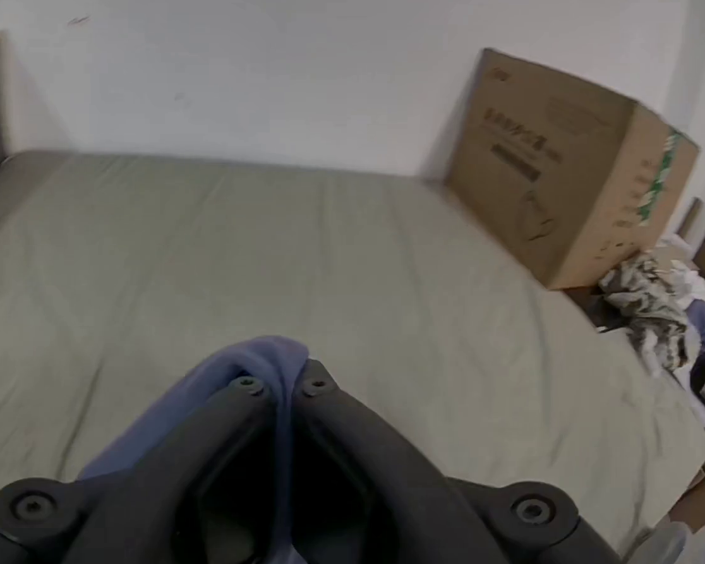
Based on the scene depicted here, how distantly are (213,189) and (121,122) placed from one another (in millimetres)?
394

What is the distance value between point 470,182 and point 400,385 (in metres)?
0.84

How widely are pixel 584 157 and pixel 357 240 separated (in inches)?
23.25

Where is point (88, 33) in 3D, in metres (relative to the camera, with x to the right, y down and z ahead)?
(-0.705, -0.653, 0.612)

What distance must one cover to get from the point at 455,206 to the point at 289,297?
70.7cm

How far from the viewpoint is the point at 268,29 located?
78.0 cm

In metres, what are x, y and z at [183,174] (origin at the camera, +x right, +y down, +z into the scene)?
(-0.449, -0.280, 0.849)

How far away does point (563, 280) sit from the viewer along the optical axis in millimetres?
862

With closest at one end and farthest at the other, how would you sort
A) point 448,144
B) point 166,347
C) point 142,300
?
point 166,347, point 142,300, point 448,144

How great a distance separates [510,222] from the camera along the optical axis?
3.229ft

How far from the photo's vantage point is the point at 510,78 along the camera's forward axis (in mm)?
914

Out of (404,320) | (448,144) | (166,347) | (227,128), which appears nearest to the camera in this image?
(166,347)

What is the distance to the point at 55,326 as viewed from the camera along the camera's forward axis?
0.41m

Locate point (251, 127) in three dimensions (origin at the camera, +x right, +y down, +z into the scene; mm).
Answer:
(-295, -456, 958)

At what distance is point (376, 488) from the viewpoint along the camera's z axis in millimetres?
65

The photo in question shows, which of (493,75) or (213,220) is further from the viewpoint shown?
(493,75)

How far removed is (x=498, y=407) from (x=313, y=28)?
99.4 centimetres

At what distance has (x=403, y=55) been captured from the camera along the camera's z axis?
0.94 meters

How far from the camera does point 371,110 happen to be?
103.3 centimetres

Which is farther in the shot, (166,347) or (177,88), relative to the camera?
(177,88)

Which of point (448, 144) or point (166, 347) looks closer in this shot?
point (166, 347)

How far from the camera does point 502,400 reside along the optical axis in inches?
21.96

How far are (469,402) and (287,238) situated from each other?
477mm
